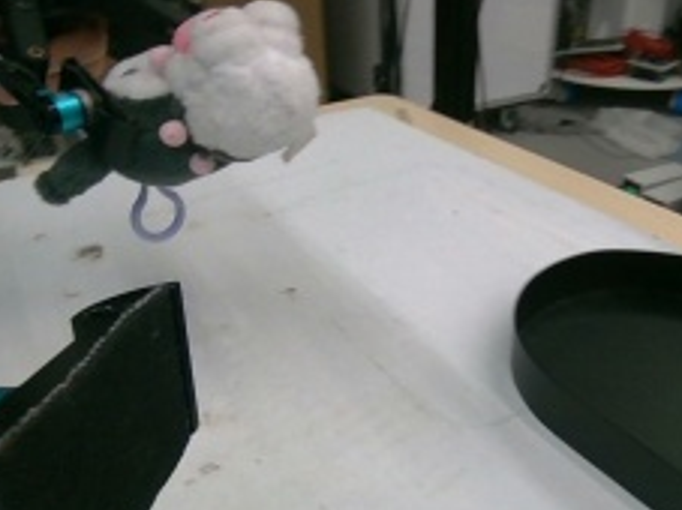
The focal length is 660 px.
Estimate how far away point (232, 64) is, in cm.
22.1
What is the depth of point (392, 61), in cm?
148.0
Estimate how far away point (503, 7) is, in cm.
241.2
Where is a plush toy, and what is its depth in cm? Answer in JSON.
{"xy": [208, 100], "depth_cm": 22.8}
